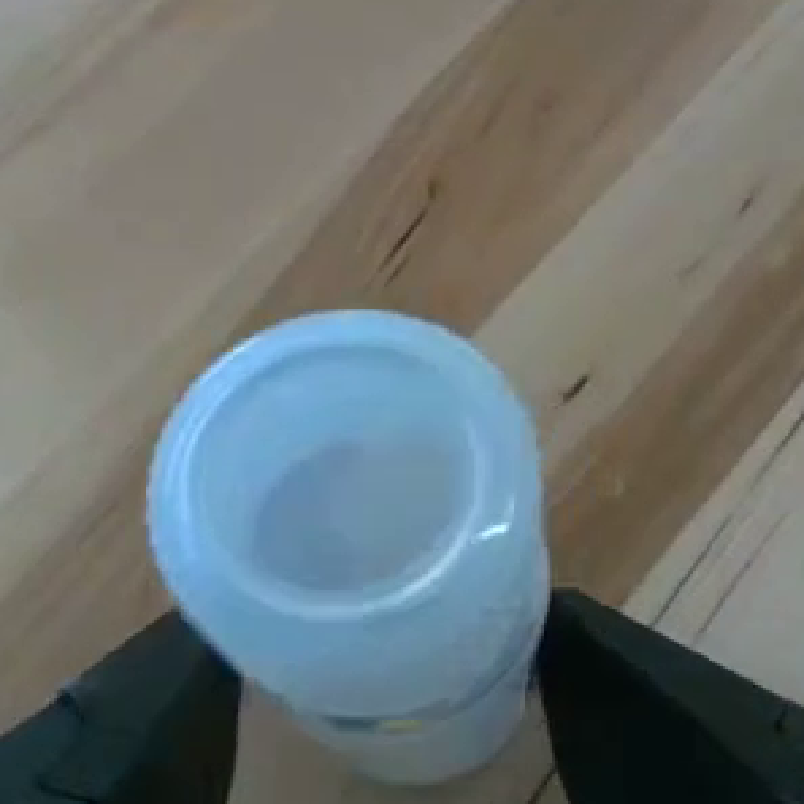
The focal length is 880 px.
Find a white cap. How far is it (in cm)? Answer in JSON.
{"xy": [347, 466], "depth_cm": 8.6}
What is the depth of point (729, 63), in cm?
15.1
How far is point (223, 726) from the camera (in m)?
0.092
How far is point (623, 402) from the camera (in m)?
0.129
